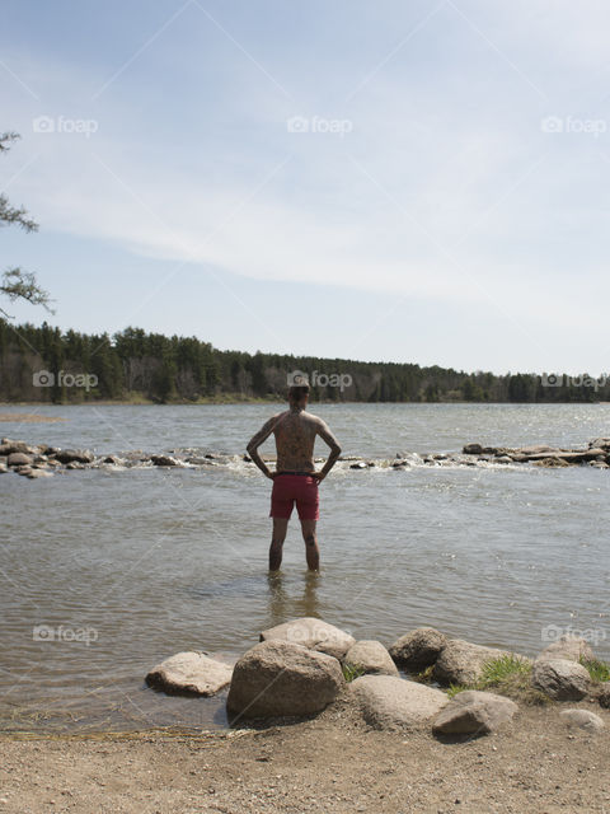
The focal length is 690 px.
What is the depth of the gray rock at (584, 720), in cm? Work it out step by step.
Opposite edges: (559, 713), (604, 724)
Actual size ≈ 30.2 cm
Size in pixels = √((604 - 559)² + (724 - 713)²) = 46 px
Depth = focal length · actual size / size in pixels = 690 · 30.2 / 46 = 453.0 cm
